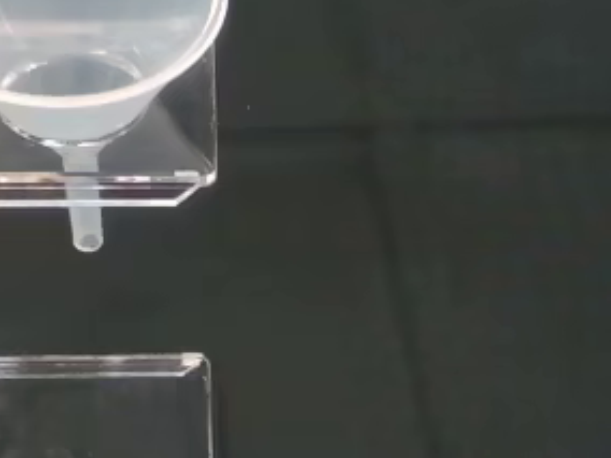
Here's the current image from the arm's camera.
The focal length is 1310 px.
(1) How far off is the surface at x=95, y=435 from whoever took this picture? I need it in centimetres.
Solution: I'd estimate 52.3 centimetres.
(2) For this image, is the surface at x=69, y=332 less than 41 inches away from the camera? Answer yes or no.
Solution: yes
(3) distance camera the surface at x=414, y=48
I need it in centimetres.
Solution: Estimated at 72.4 centimetres.
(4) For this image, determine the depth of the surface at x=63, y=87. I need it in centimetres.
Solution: The camera is 38.3 centimetres from the surface at x=63, y=87.
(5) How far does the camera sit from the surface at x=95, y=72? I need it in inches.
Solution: It's about 15.2 inches away.
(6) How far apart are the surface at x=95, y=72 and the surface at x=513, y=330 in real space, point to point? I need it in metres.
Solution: Around 0.265 metres.
